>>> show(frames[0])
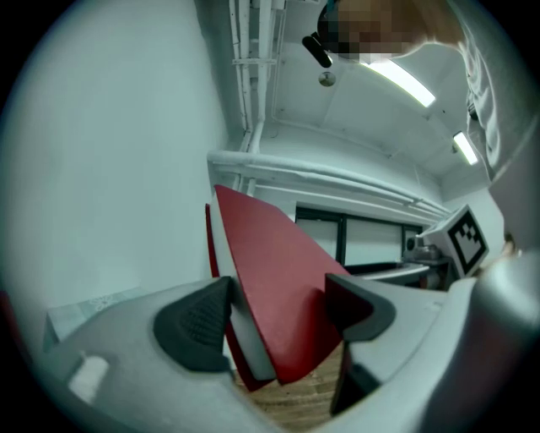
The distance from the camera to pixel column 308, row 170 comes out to 1.28 m.
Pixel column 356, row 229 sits 1.96 m from the camera.
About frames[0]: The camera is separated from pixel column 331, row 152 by 1.74 m.
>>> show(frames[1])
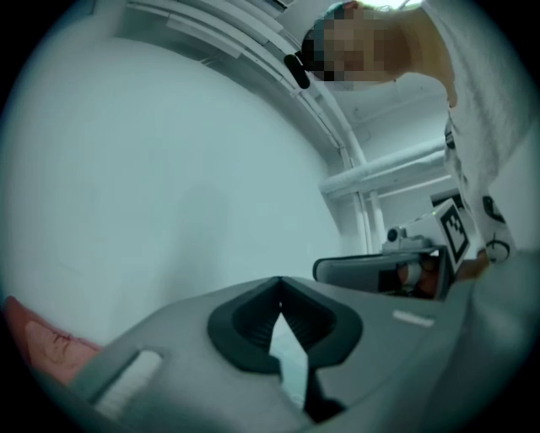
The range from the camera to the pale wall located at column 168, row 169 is 0.43 m.
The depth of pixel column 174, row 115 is 0.45 m.
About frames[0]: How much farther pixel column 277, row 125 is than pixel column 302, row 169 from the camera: 0.48 m.
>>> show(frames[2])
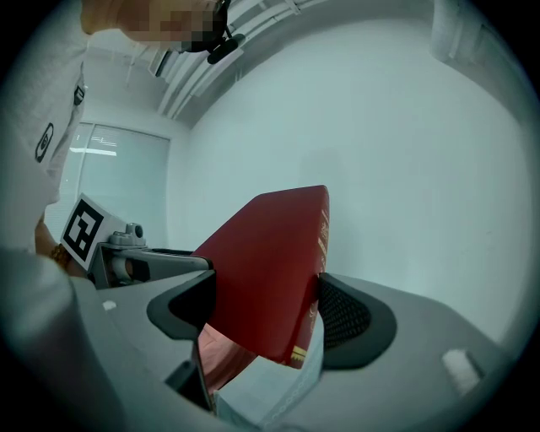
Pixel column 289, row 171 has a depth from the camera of 0.69 m.
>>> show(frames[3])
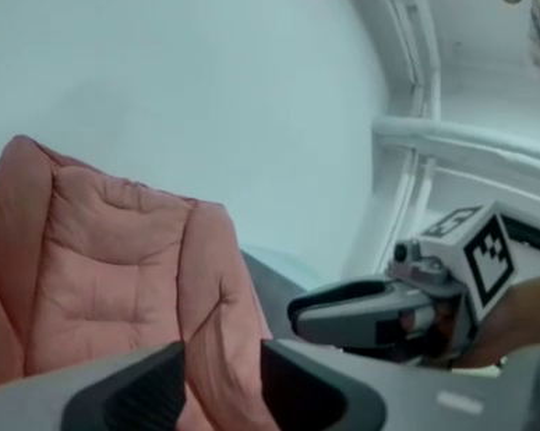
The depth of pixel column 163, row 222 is 0.49 m.
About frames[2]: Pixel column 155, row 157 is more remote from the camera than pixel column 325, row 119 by 0.70 m.
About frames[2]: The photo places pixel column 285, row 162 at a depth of 0.70 m.
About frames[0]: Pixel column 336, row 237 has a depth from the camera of 1.92 m.
